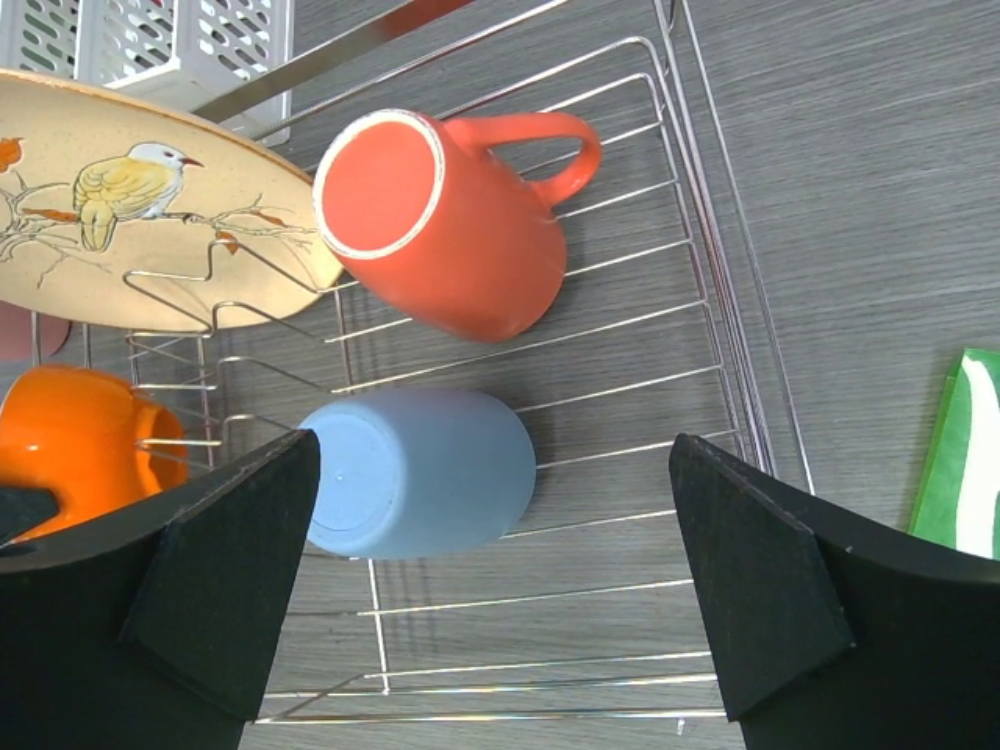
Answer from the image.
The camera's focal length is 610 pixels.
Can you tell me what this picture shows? A wire dish rack holding several cups and a plate decorated with a bird stands on a grey wood-grain surface, seen between two dark gripper fingers.
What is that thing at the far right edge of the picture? It is a green object with a white stripe, possibly a packet.
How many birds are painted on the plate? Just one.
How far in front of the end effector tip, along its axis, is the twig near x=177, y=216? [cm] A rough figure will do. Answer in a sentence. It's 17 centimeters.
